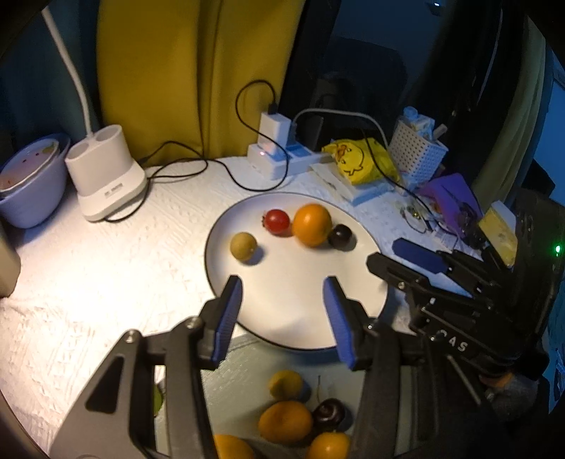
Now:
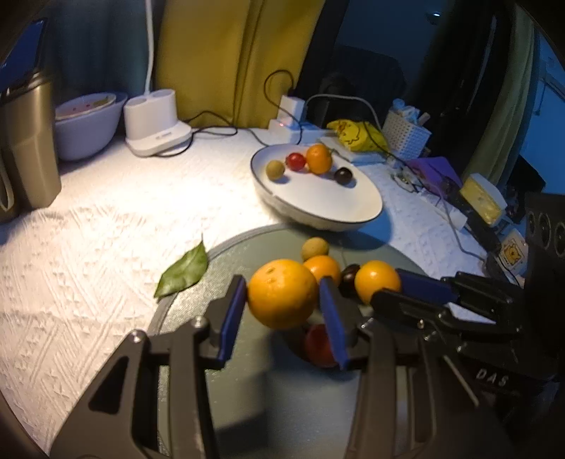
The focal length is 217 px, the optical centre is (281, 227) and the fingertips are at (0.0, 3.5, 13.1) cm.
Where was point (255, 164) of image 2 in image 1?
[214, 242]
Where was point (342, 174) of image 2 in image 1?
[338, 235]
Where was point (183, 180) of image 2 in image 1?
[130, 267]
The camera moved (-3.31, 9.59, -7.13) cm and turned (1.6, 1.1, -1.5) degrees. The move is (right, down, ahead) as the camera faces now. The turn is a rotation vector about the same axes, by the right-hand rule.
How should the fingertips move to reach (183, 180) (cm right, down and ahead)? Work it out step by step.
Same point in image 1: (130, 267)
Lens distortion: too large to triangulate
Depth ≈ 24.2 cm
Right of the camera ≈ -12.0 cm
Down from the camera ≈ -5.7 cm
From the fingertips = (right, down, depth) - fingertips = (-12.0, -5.7, 24.2) - (0.0, 3.5, 13.1) = (-12.0, -9.2, 11.1) cm
Between the fingers? no
